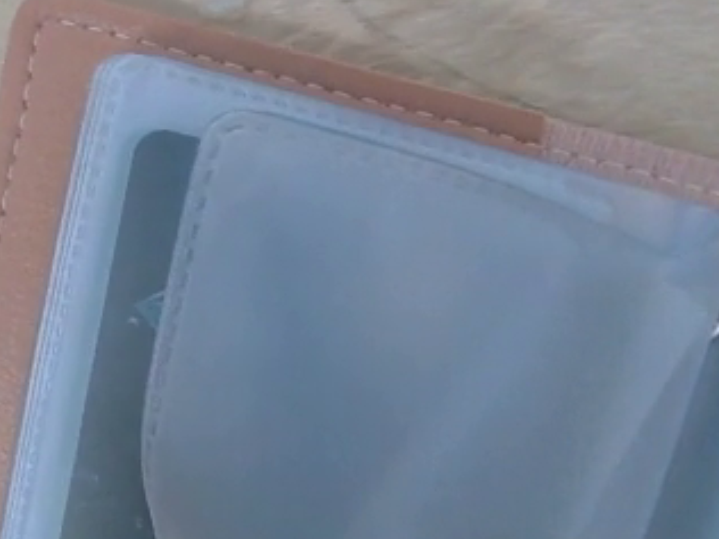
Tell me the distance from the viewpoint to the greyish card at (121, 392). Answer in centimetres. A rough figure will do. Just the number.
10

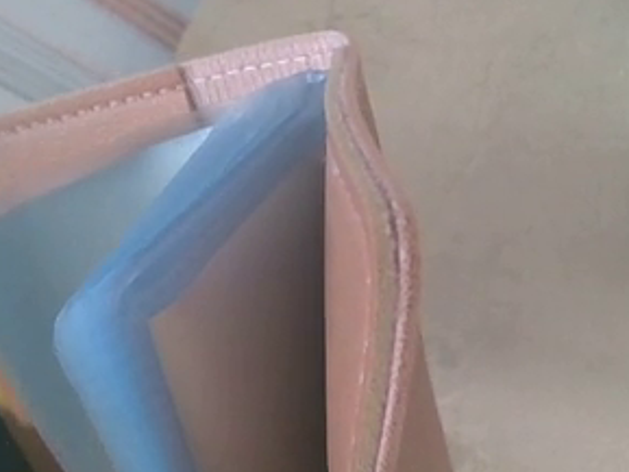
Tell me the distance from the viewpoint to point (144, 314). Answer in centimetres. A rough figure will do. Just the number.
9

